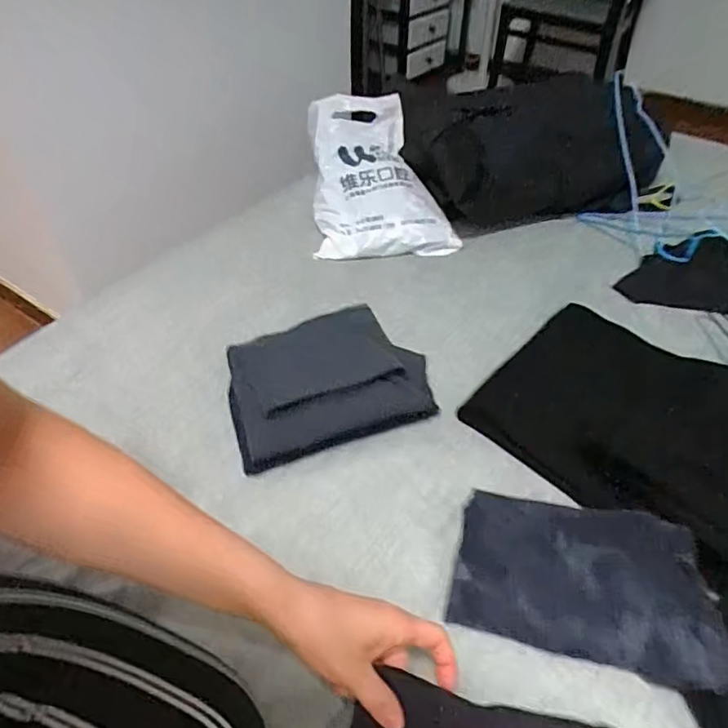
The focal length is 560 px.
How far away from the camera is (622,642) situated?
44.3 centimetres

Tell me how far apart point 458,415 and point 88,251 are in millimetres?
764

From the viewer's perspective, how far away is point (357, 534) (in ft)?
1.79

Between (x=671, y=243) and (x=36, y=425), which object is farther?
(x=671, y=243)

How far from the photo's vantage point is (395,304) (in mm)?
802

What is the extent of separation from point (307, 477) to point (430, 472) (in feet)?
0.42

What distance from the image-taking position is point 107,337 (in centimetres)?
74.8

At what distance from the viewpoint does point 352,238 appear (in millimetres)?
877

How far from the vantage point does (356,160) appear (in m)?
0.95

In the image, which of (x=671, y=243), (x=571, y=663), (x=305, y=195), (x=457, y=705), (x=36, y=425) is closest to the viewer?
(x=36, y=425)

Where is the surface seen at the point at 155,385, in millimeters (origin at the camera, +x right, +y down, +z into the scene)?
(-255, 26, 683)

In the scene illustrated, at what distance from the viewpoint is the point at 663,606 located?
1.468 feet

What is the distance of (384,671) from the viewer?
0.40m

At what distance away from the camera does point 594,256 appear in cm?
88.5

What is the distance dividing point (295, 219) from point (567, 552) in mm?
676

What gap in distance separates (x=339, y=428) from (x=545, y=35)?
1.91 meters

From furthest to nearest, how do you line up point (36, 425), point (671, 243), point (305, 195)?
point (305, 195), point (671, 243), point (36, 425)

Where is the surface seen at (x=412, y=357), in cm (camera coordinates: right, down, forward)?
(5.6, -0.7, 64.6)

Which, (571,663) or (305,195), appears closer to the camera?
(571,663)

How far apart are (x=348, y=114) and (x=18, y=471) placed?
0.79 metres

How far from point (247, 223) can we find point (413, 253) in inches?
11.71

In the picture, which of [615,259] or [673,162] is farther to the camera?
[673,162]

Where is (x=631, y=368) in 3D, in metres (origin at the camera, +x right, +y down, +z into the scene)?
(0.299, 0.005, 0.624)
